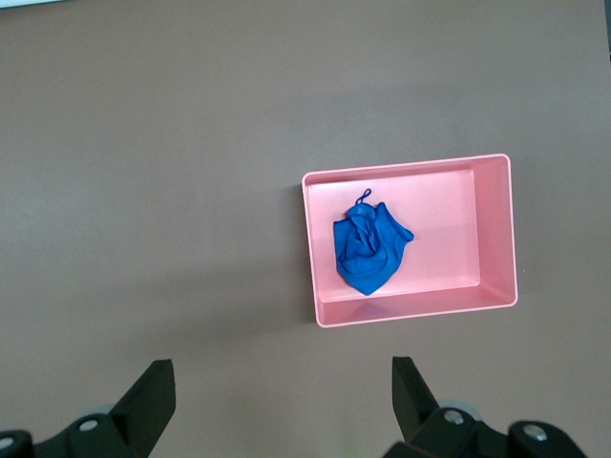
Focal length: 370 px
0.33 metres — is point <439, 137> closer than that to the camera? no
Is point <427, 399> less than 0.08 metres from the camera? no
Range to point <328, 403>? Give it in meters. around 0.684 metres
Between point <74, 141> and point <450, 346>, what's the distance? Give it in meters. around 0.762 metres
How far is point <450, 346> from where the picture was taken? Give it in meters. around 0.680 metres
Looking at this photo, what's the depth of point <74, 141>? Give it in meters. around 0.632 metres
